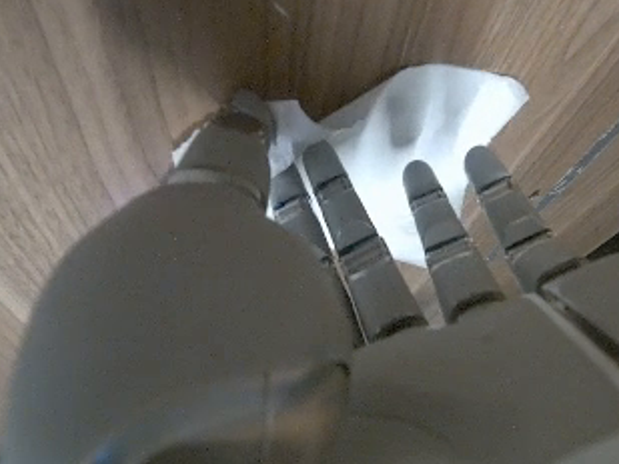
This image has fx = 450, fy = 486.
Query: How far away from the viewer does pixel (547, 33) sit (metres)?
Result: around 0.168 m
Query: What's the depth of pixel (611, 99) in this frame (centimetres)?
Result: around 22.8 cm
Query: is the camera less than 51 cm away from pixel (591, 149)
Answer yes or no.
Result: yes
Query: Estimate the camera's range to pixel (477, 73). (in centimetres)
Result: around 16.9 cm
